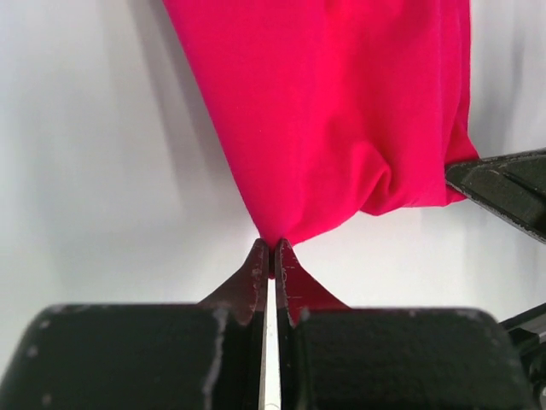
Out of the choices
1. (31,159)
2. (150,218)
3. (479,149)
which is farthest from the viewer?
(479,149)

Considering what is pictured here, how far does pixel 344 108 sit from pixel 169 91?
96 millimetres

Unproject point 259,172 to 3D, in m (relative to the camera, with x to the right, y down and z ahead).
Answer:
(-0.008, -0.016, 0.156)

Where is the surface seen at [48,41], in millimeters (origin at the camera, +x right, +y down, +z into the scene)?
(-95, -69, 137)

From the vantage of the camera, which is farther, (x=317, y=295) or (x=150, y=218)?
(x=150, y=218)

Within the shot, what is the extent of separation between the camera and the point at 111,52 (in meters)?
0.148

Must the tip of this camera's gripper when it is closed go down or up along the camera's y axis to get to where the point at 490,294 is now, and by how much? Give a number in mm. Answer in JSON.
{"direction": "down", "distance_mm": 63}

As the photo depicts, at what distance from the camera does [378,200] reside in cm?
21.0

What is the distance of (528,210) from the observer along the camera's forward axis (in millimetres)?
203

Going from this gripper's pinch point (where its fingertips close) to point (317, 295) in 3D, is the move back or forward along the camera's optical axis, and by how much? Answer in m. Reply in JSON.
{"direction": "back", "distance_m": 0.064}

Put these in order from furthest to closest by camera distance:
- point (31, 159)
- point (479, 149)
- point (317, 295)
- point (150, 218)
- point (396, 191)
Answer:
point (479, 149)
point (396, 191)
point (150, 218)
point (31, 159)
point (317, 295)

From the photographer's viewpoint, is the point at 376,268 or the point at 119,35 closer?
the point at 119,35

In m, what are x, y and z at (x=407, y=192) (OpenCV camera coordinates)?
(0.083, -0.010, 0.210)

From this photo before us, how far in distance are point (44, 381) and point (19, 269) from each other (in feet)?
0.479

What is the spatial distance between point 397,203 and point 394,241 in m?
0.041

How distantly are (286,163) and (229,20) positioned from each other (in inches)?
2.72

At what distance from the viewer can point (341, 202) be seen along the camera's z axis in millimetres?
189

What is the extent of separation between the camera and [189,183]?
6.75 inches

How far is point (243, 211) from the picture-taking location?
18.7cm

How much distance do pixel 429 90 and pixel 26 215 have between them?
220 millimetres

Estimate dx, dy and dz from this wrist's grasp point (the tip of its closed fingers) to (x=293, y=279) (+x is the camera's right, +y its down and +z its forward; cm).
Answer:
(0.7, 0.3, -5.3)

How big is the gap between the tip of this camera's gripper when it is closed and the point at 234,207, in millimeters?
44

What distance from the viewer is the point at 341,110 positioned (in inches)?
7.50

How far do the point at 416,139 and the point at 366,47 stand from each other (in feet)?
0.204

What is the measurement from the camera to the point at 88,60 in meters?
0.144

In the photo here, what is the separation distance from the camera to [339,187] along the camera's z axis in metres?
0.189

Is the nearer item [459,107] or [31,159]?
[31,159]
